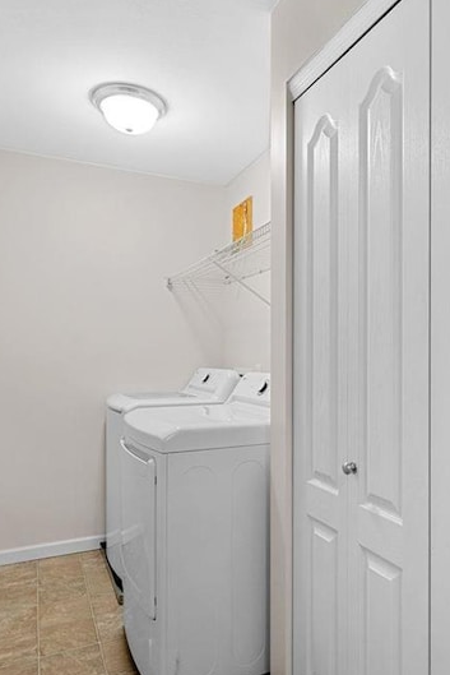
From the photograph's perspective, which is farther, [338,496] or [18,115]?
[18,115]

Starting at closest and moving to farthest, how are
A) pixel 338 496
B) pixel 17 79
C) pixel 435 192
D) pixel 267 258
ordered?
pixel 435 192
pixel 338 496
pixel 17 79
pixel 267 258

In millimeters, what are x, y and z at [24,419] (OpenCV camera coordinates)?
(-1213, 503, 3443)

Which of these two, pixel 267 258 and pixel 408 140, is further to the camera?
pixel 267 258

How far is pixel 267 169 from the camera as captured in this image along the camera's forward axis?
10.7ft

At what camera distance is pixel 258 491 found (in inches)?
77.2

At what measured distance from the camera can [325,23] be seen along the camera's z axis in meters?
1.55

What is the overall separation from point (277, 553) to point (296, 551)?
0.12 meters

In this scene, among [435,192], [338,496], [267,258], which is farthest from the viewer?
[267,258]

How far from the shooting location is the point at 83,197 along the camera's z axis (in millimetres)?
3615

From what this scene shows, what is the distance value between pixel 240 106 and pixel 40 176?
1466mm

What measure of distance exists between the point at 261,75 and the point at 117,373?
6.80 feet

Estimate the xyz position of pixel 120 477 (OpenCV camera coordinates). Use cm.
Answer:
(-46, 63, 247)

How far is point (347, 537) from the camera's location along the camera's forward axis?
1425mm

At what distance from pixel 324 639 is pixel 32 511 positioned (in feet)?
7.81

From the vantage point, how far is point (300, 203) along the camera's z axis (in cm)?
172

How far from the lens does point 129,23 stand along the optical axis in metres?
2.12

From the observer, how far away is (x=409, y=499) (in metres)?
1.18

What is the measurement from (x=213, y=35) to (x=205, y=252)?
6.14 ft

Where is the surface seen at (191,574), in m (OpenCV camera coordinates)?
(-0.11, 0.81, 1.84)

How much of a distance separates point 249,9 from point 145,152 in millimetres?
1557

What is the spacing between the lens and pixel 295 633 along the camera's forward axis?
5.65 feet

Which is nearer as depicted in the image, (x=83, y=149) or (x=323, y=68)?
(x=323, y=68)
